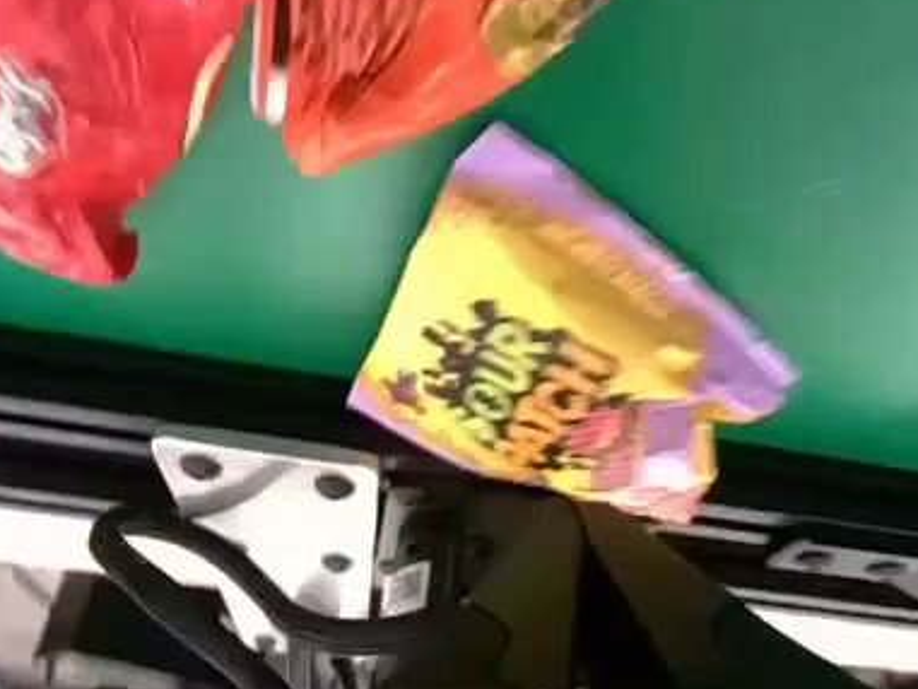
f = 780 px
grip width for the crinkly yellow-and-purple packet (mm):
69
